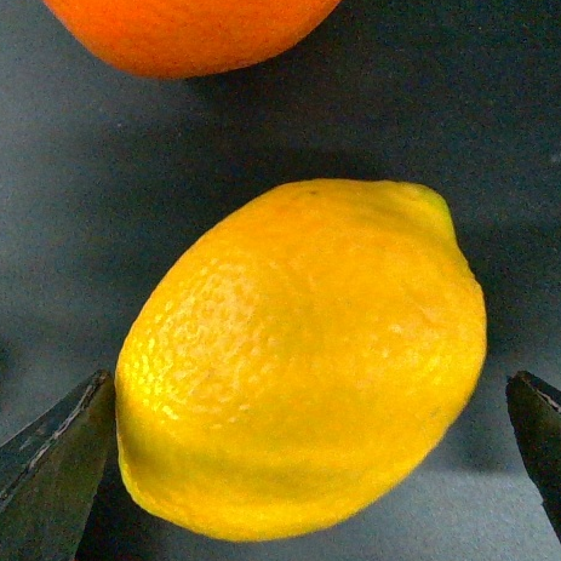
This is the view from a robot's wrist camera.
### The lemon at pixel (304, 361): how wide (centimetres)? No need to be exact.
About 7 cm.

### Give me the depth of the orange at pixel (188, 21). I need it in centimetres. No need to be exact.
9 cm.

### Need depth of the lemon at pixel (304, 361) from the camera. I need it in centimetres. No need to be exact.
8 cm.

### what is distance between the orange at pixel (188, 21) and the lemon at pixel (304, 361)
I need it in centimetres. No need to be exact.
Best guess: 7 cm.

